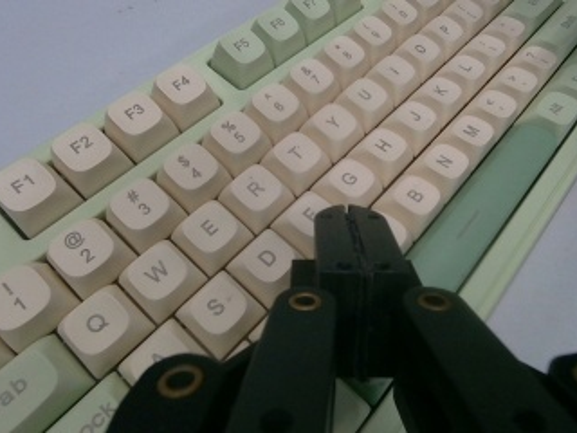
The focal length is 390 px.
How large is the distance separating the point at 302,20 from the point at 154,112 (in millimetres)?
72

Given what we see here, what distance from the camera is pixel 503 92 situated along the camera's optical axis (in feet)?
0.487

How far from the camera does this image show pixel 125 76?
0.629 ft

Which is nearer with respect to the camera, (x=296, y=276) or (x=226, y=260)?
(x=296, y=276)

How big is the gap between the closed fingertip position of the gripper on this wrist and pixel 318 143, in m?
0.039

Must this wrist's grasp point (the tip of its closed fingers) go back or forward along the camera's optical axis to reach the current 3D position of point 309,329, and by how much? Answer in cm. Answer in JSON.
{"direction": "back", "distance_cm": 5.2}

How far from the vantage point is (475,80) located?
0.151 meters

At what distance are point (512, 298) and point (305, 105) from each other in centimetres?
10.2

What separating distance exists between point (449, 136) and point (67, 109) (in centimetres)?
16.5

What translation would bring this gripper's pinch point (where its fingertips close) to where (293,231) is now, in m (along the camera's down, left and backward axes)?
(-0.003, 0.013, -0.003)

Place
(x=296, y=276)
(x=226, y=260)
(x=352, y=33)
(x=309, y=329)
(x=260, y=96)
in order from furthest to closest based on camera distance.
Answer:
(x=352, y=33), (x=260, y=96), (x=226, y=260), (x=296, y=276), (x=309, y=329)

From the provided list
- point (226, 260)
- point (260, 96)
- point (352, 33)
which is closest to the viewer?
point (226, 260)

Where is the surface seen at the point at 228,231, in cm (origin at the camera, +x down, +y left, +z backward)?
(0.4, 1.8, -11.6)

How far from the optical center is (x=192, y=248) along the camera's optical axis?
0.113m

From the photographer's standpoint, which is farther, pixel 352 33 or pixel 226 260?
pixel 352 33

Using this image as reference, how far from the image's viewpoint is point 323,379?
51mm

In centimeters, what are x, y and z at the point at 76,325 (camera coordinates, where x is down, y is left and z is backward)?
(2.8, 5.3, -10.1)

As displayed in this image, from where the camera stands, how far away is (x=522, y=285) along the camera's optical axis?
0.139m

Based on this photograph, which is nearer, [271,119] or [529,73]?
[271,119]

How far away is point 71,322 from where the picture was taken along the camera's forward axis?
101mm

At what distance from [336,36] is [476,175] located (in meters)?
0.082

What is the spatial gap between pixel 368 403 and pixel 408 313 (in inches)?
1.54

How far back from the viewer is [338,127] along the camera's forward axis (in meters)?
0.136

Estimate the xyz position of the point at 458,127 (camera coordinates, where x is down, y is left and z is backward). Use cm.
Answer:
(-3.3, -6.2, -14.0)

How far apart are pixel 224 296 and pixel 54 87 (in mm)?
148

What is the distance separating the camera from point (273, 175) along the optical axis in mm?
125

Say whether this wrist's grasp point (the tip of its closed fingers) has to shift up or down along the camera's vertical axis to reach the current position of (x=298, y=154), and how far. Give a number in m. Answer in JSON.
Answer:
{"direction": "up", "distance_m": 0.028}
